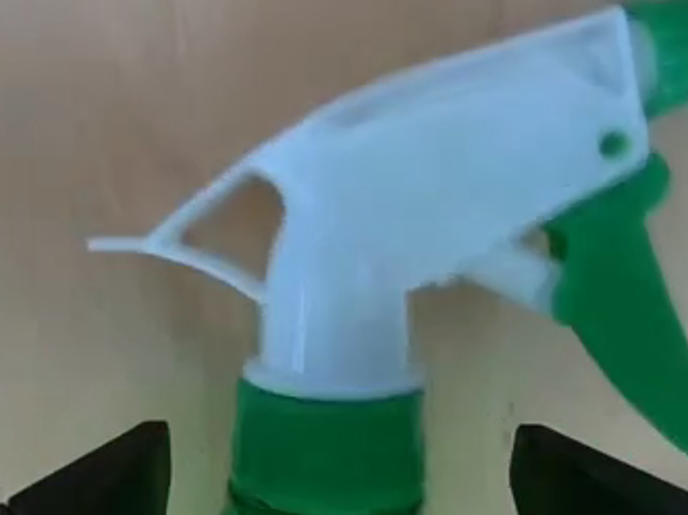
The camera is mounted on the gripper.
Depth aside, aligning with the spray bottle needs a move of 18 mm right and 48 mm up.
